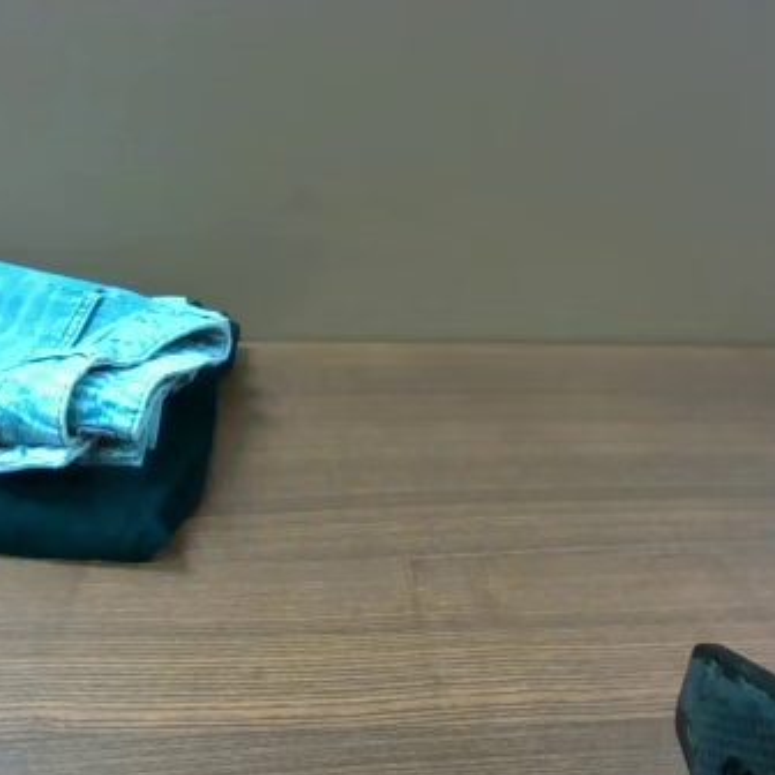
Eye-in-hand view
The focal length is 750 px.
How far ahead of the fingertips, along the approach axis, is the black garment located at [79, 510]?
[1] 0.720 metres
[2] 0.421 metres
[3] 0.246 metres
3
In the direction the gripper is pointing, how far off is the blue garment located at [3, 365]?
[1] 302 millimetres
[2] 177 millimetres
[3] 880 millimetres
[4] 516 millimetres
1
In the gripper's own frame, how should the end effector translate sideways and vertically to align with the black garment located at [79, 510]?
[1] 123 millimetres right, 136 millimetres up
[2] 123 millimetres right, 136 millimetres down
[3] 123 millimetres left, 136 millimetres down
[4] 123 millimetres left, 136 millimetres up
3
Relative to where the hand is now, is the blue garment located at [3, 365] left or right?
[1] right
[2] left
2
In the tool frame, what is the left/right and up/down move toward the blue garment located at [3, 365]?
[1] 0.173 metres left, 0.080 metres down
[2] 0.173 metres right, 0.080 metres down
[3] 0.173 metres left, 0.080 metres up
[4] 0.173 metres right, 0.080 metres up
1
